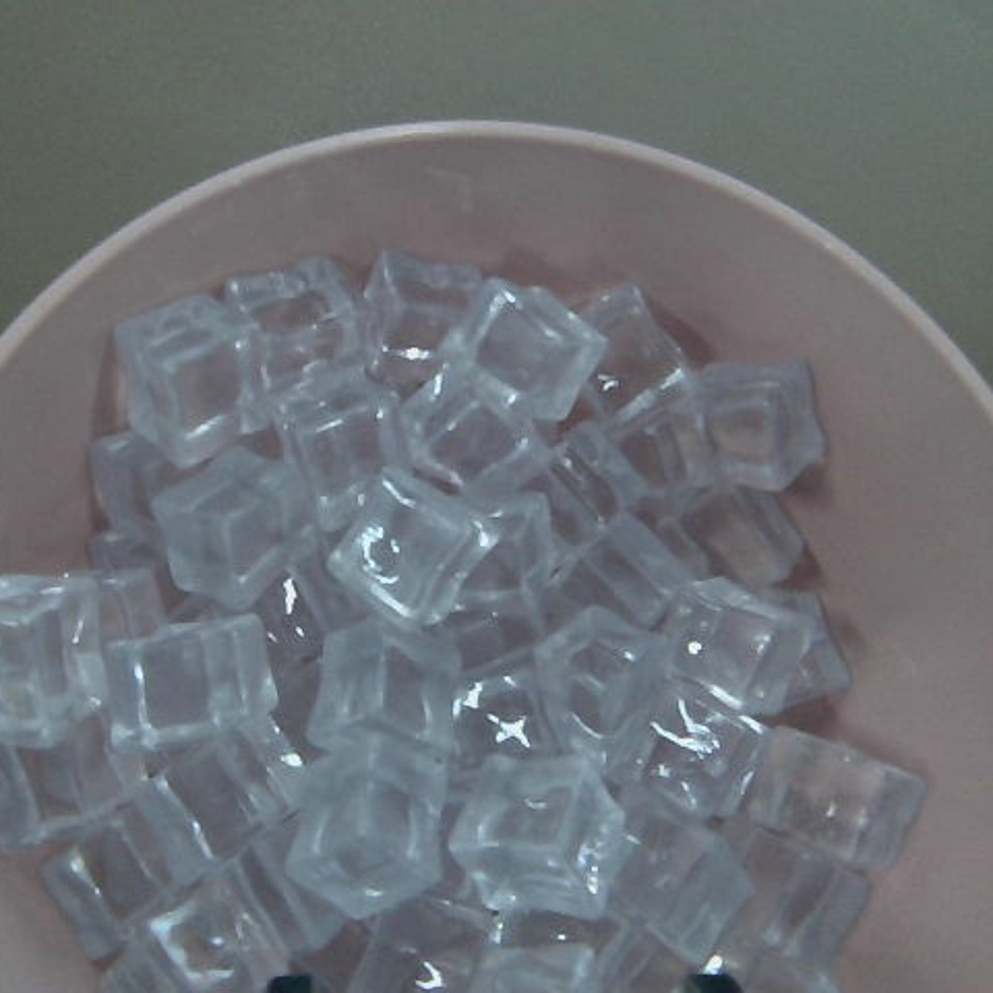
1. From the image, estimate how long the ice seen at column 820, row 791 really is. Give it in centimeters. Return JSON.
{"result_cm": 3.3}
2. How wide is the ice seen at column 820, row 791 from the gripper's point of view, in centimeters? Return JSON.
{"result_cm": 2.3}
